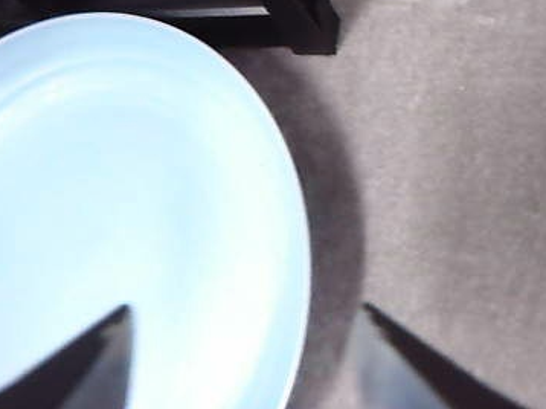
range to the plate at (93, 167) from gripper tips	16.5 centimetres
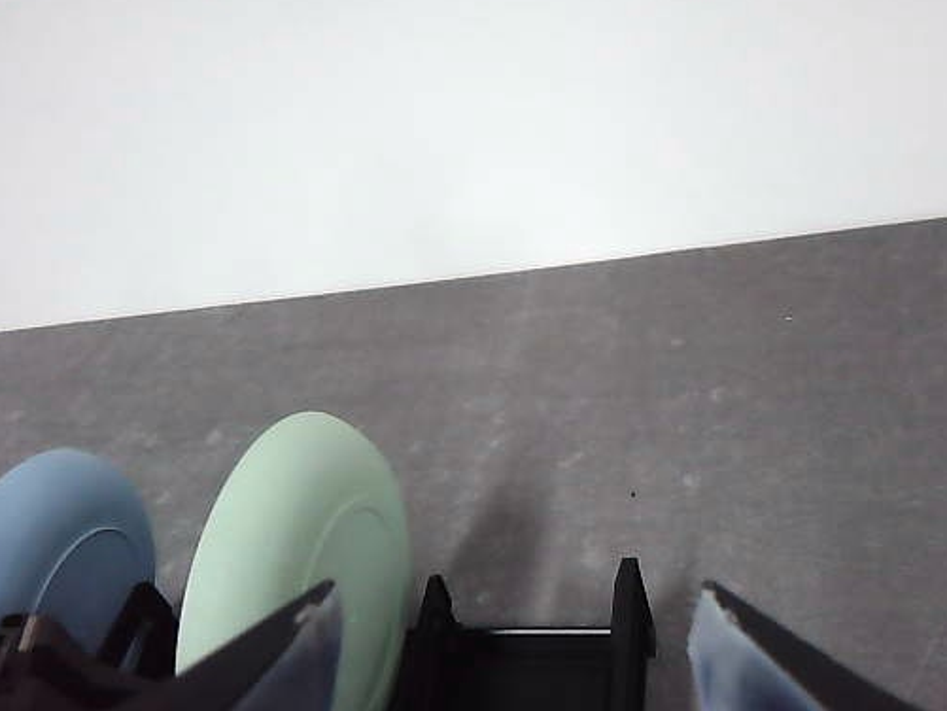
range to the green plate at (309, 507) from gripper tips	24.5 centimetres
